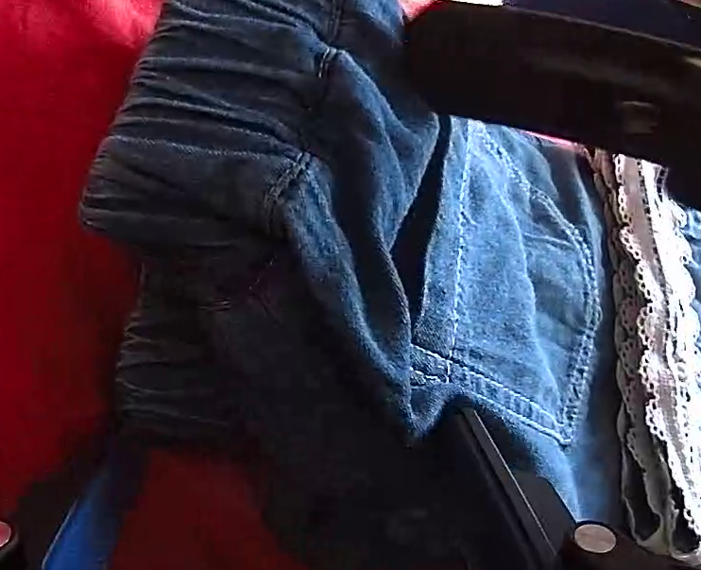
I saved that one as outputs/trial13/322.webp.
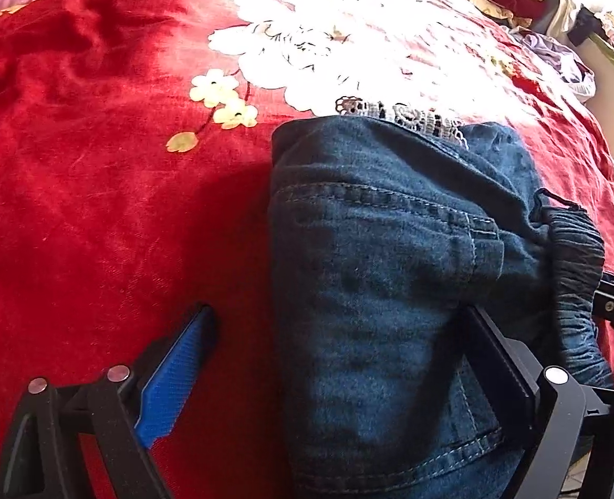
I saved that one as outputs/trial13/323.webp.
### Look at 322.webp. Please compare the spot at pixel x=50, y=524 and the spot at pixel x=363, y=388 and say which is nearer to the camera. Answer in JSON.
{"value": "spot at pixel x=50, y=524"}

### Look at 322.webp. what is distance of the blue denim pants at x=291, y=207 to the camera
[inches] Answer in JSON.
{"value_in": 3.7}

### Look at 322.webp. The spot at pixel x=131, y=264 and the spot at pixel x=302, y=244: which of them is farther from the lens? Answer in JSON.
{"value": "spot at pixel x=131, y=264"}

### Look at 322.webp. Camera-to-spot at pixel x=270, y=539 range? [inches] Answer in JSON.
{"value_in": 4.5}

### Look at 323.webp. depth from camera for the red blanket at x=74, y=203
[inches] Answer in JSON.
{"value_in": 4.5}

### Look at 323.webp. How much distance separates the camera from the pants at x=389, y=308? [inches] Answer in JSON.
{"value_in": 3.6}

